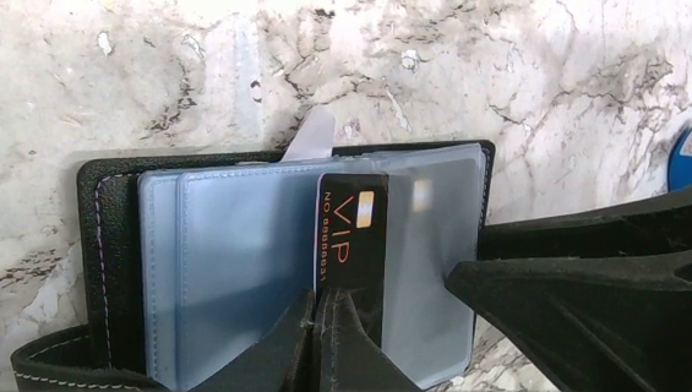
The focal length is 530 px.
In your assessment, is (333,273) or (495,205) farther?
(495,205)

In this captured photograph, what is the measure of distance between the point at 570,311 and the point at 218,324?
11.4 centimetres

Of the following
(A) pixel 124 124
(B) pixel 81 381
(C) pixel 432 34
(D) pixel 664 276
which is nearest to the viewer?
(B) pixel 81 381

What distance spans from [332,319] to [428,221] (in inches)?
3.27

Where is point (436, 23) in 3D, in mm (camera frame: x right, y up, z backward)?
(32, 60, -190)

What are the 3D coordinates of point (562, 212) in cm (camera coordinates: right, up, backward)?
(11.3, -0.9, -27.5)

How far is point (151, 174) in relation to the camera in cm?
12.5

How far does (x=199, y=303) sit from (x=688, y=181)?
1.119 feet

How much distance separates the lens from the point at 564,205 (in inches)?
10.75

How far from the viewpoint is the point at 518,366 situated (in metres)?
0.277

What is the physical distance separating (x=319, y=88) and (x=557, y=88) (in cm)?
13.7

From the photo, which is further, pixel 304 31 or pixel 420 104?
pixel 420 104

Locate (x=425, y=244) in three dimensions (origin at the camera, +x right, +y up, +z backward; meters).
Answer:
(0.029, -0.018, -0.191)

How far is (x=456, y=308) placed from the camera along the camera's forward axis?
210mm

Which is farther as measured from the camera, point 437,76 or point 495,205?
point 495,205

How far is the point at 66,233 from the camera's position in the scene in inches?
4.85

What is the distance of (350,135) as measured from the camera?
17.3cm

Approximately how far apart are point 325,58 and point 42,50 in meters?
0.076

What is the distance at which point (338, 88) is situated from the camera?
167 millimetres

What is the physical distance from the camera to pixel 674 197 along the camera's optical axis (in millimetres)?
185

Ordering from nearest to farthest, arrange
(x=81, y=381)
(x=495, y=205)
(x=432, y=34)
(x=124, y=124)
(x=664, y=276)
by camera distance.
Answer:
(x=81, y=381) < (x=124, y=124) < (x=664, y=276) < (x=432, y=34) < (x=495, y=205)

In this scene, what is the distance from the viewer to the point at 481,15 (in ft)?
0.670

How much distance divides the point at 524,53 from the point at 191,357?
17.8 cm
